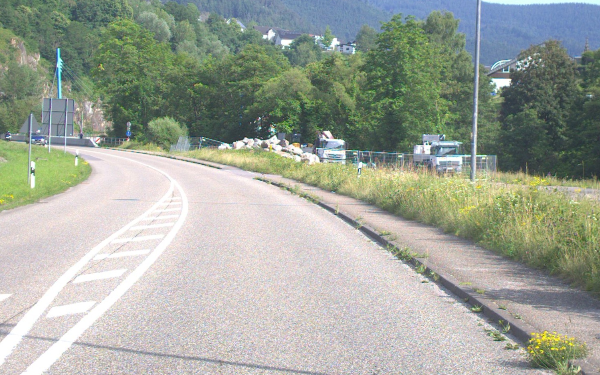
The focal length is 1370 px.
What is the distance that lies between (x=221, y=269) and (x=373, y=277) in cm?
214

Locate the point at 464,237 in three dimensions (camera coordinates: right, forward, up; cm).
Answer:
(278, 2323, -84)

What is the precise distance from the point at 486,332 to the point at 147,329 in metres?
2.93

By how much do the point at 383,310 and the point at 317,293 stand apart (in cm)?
184

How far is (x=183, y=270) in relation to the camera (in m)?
17.9

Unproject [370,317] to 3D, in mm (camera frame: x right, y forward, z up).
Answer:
(661, 12927, -1216)

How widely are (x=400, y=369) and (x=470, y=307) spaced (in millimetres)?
4090

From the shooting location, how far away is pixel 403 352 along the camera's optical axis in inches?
420

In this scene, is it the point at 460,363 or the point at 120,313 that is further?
the point at 120,313

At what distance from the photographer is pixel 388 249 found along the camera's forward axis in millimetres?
21675

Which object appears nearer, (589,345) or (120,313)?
(589,345)

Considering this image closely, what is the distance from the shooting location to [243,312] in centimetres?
1318

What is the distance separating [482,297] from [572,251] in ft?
8.86

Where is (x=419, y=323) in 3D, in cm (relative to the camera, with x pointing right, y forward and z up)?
(110, 1259, -124)

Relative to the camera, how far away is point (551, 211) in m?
21.2

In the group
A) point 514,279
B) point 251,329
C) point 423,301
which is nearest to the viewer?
point 251,329

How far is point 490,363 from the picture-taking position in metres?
10.1

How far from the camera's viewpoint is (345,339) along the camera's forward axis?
11369 mm

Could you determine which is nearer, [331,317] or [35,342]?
[35,342]

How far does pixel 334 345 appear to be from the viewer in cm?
1100

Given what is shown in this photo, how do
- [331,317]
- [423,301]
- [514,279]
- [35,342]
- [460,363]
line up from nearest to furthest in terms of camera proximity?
[460,363] → [35,342] → [331,317] → [423,301] → [514,279]

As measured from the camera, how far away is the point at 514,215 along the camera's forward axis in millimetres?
21253

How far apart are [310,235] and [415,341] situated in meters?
13.8
